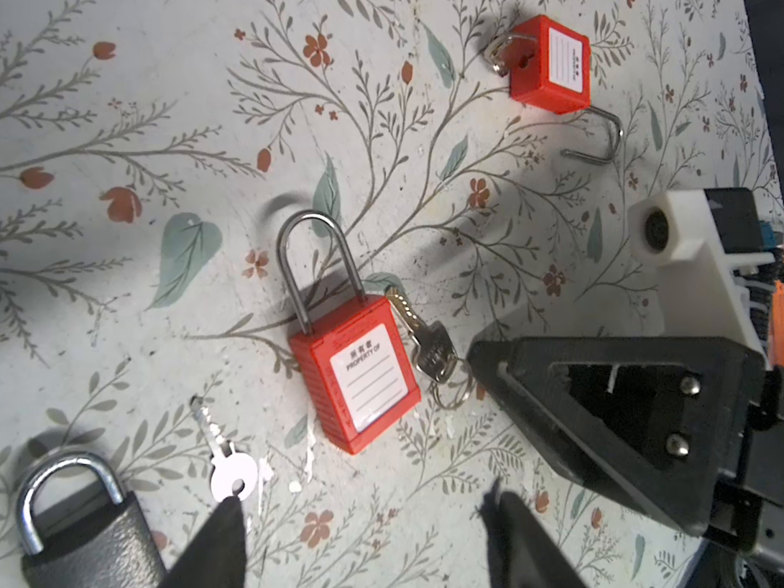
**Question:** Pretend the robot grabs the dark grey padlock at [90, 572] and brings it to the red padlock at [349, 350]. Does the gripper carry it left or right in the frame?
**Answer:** right

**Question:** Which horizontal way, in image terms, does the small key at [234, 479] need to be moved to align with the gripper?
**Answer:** right

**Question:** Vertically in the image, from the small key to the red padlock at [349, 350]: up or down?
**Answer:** up

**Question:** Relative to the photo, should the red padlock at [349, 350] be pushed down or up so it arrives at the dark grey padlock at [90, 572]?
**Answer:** down

